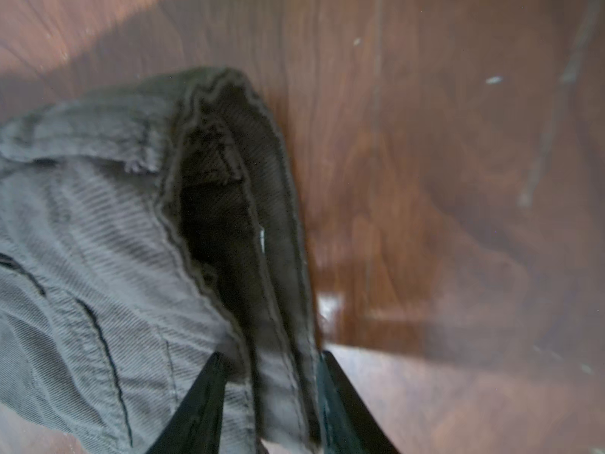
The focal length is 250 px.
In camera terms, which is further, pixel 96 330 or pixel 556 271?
pixel 96 330

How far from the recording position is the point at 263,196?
0.086 m

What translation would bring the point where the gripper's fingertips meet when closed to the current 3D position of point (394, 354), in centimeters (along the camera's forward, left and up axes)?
(0.1, -4.2, 0.7)

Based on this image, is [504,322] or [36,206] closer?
[36,206]

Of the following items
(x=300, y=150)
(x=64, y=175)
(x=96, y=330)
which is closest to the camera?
(x=64, y=175)

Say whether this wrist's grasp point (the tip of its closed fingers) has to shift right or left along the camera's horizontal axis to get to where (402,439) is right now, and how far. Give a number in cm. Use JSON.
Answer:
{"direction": "right", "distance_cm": 4.9}

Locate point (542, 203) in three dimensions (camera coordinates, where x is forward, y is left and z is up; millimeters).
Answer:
(72, -61, 6)

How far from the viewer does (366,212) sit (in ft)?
0.275

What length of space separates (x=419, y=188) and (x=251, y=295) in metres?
0.065

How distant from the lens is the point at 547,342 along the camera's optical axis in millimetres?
82

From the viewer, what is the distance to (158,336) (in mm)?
98

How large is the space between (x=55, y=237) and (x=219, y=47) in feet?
0.239

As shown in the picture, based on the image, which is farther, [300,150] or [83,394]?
[83,394]

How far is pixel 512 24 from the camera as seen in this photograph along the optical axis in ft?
0.207

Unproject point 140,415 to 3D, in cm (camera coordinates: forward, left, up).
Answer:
(11.4, 7.7, -8.3)

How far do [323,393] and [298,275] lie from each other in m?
0.037

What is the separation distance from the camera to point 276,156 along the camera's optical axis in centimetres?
8.2

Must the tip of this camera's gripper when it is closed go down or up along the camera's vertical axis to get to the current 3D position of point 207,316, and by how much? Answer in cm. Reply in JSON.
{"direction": "up", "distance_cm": 2.2}

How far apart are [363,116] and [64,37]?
12.3 cm

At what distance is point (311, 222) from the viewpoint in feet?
0.294

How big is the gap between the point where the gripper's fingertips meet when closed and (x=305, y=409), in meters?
0.022

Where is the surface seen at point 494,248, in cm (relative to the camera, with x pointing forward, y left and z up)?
(7.8, -5.4, -0.6)

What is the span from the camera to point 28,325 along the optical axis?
4.61 inches

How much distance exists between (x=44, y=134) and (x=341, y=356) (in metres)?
0.116

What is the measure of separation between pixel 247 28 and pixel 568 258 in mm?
108

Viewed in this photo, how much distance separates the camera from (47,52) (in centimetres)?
9.7

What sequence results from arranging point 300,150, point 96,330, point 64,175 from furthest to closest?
point 96,330
point 300,150
point 64,175
